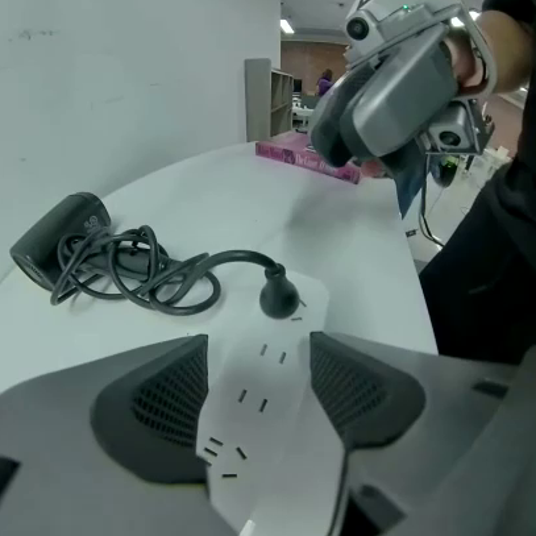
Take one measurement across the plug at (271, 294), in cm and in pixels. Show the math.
Real size ≈ 2.6 cm
Edges: (259, 301), (292, 284)
Size in pixels = √((292 - 259)² + (301 - 284)²) = 37 px
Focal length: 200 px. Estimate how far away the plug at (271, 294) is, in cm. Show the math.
Distance from the camera = focal length × real size / size in pixels = 200 × 2.6 / 37 = 14.1 cm
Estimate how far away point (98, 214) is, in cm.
20.9
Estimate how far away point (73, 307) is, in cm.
15.9
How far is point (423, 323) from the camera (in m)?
0.14
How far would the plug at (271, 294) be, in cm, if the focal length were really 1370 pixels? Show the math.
Distance from the camera = focal length × real size / size in pixels = 1370 × 2.6 / 37 = 96.3 cm
